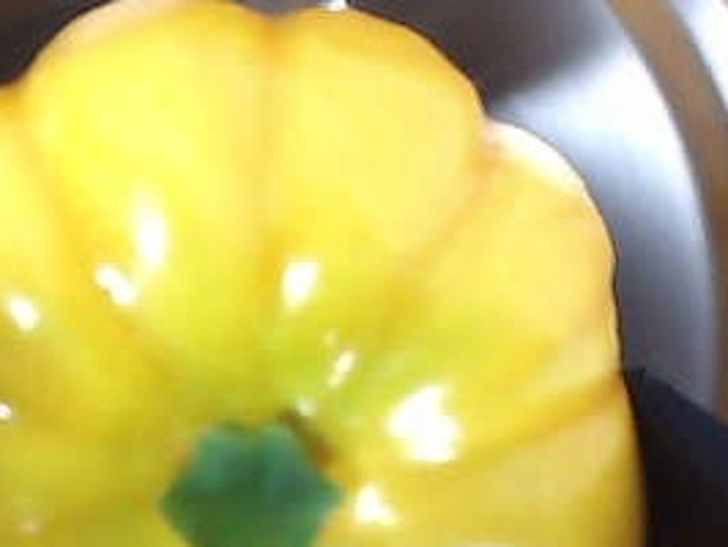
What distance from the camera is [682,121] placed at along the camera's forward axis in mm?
145

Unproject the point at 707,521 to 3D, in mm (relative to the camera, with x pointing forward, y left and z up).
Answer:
(103, -26, -19)

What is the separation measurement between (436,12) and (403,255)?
0.180ft

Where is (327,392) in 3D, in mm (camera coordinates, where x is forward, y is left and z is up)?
(107, 3, -10)

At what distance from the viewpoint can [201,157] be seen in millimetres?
107

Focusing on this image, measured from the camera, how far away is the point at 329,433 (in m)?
0.107

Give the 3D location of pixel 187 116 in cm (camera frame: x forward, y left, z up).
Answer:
(10.8, 1.6, 1.4)

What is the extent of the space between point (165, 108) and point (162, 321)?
19 mm

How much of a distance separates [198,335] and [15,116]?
0.091 feet

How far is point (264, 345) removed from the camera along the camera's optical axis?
0.346 feet

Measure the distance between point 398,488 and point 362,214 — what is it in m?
0.023

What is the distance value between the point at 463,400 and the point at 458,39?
6.1 cm

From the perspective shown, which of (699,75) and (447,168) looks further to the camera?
(699,75)

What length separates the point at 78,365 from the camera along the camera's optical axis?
10.4 cm

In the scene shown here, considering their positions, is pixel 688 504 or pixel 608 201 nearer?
pixel 688 504

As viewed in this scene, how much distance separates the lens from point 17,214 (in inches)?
4.16

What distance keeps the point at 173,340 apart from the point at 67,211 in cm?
1.5

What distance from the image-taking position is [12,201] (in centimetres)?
10.6

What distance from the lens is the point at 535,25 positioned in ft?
0.491

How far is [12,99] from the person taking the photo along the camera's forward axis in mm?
113
